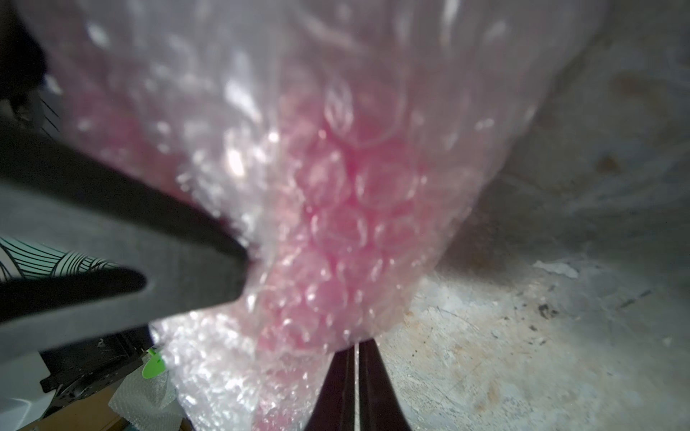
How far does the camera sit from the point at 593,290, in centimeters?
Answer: The camera is 7.5 centimeters from the point at 593,290.
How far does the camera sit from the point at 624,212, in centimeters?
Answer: The camera is 6.4 centimeters from the point at 624,212.
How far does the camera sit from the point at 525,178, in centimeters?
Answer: The camera is 7.4 centimeters from the point at 525,178.
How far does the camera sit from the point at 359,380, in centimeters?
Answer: The camera is 7.6 centimeters from the point at 359,380.
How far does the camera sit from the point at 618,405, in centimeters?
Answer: The camera is 8.3 centimeters from the point at 618,405.
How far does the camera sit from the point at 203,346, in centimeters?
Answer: The camera is 6.9 centimeters from the point at 203,346.
